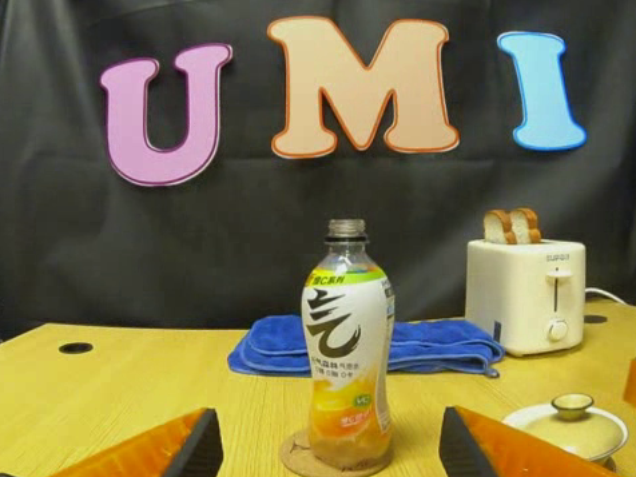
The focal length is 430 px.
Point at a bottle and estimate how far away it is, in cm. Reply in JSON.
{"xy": [344, 299], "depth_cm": 25.5}
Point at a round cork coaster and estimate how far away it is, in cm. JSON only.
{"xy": [297, 453], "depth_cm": 29.6}
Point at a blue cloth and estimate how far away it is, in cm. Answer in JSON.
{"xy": [445, 344], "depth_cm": 51.0}
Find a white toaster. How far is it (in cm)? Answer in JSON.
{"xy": [523, 277], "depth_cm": 49.4}
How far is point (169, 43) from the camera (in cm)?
77.0
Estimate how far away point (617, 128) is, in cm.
73.5
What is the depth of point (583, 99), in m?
0.766
